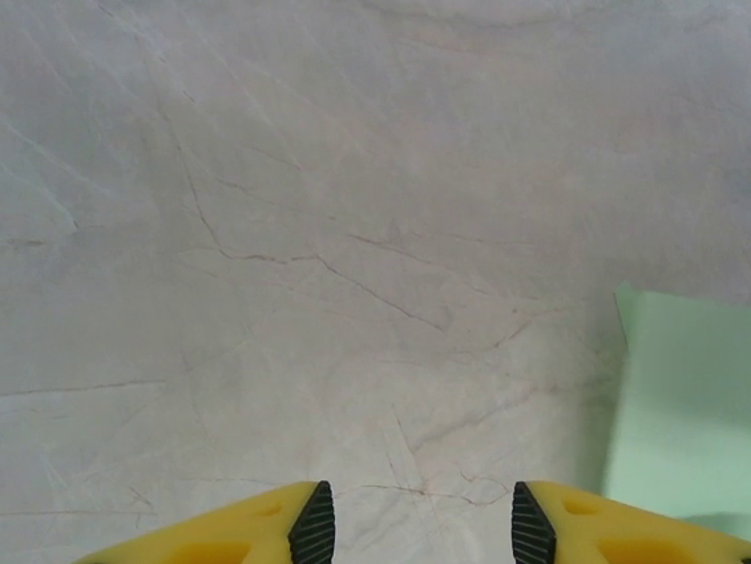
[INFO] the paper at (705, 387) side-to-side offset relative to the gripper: right: 14 cm
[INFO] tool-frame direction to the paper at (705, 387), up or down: down
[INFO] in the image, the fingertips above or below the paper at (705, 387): below
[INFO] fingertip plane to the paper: 14 cm
